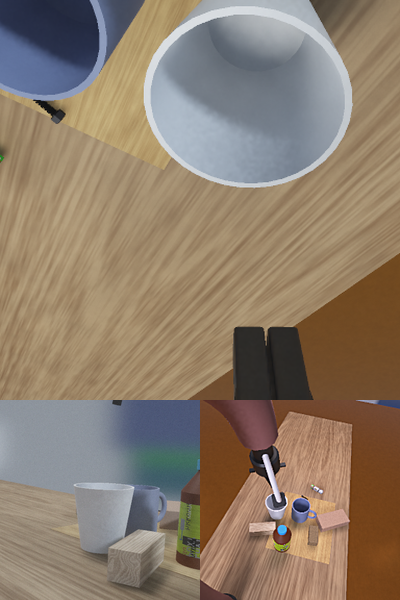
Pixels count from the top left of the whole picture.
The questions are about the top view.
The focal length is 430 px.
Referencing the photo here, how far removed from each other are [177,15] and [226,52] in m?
0.036

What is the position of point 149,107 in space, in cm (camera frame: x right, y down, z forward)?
(-2.2, -4.1, 19.6)

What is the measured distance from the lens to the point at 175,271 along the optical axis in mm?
446

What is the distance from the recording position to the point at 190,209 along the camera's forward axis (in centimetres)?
37.7

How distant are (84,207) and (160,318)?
0.188 m

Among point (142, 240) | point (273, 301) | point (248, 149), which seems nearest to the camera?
point (248, 149)

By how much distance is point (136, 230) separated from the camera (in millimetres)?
409

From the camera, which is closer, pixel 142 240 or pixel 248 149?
pixel 248 149

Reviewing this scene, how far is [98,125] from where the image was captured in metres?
0.327

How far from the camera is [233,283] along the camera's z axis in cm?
44.6

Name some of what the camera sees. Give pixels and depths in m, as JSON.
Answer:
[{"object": "bolt", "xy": [50, 109], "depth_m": 0.316}, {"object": "cup", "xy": [249, 92], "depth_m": 0.261}]

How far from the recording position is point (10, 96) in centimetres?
32.1

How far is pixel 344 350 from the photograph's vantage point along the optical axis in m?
2.365

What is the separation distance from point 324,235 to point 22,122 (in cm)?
26.2

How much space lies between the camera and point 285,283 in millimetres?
434

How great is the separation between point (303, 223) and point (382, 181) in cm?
7.5

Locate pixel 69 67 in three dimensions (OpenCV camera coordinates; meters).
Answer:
(-0.068, -0.069, 0.229)
